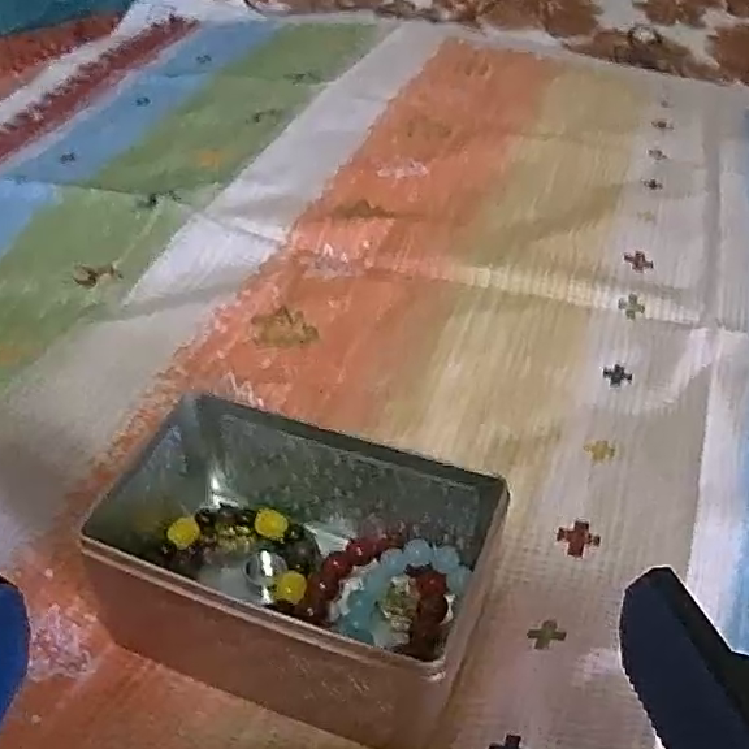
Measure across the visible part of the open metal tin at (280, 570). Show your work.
Physical size ≈ 11.3 cm
Opposite edges: (240, 697), (326, 429)
Apparent size = √((326 - 240)² + (697 - 429)²) = 281 px
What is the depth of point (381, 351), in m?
0.450
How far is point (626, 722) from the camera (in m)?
0.266
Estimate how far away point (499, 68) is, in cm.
73.8
